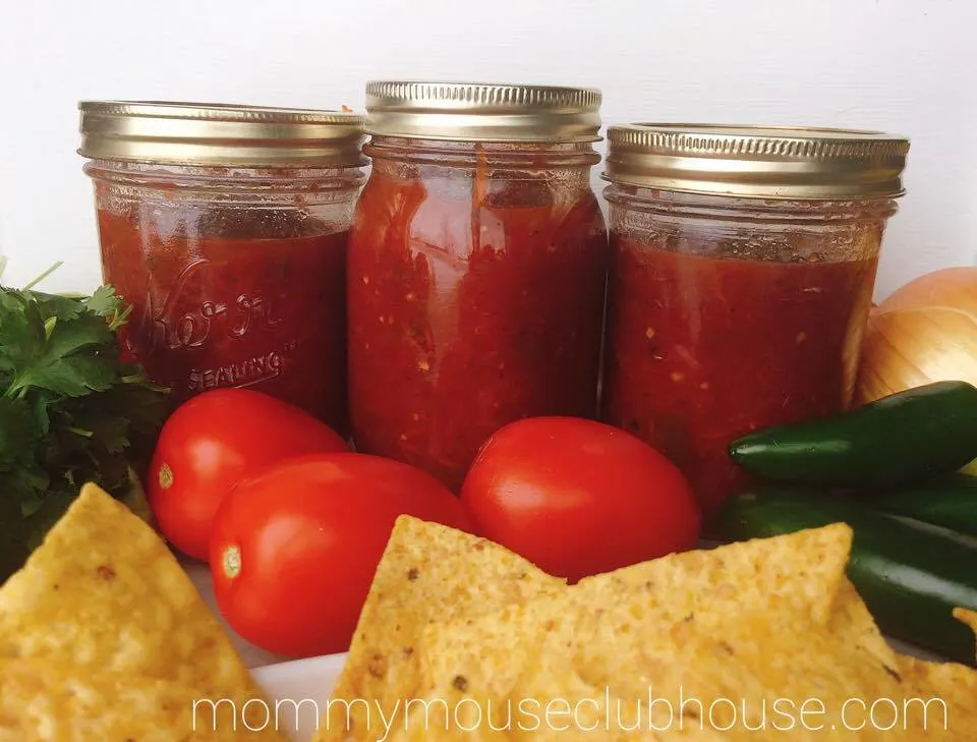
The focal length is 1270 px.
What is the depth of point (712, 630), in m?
0.267
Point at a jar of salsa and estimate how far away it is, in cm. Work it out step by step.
Position in the image: (473, 269)
Edges: (443, 479), (501, 86)
Size in the image = √((501 − 443)² + (479 − 86)²) = 397 px
Physical size ≈ 11.5 cm
Depth = focal length × physical size / size in the image = 1270 × 11.5 / 397 = 36.8 cm
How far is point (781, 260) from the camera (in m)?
0.348
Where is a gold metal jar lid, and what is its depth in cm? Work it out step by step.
Position in the image: (756, 160)
Edges: (607, 157), (903, 166)
Size in the image = √((903 − 607)² + (166 − 157)²) = 296 px
Physical size ≈ 7.9 cm
Depth = focal length × physical size / size in the image = 1270 × 7.9 / 296 = 33.9 cm
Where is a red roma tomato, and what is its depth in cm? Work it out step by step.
Position in the image: (314, 545)
Edges: (225, 616), (418, 469)
Size in the image = √((418 − 225)² + (616 − 469)²) = 243 px
Physical size ≈ 6.0 cm
Depth = focal length × physical size / size in the image = 1270 × 6.0 / 243 = 31.4 cm
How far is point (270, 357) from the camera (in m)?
0.393
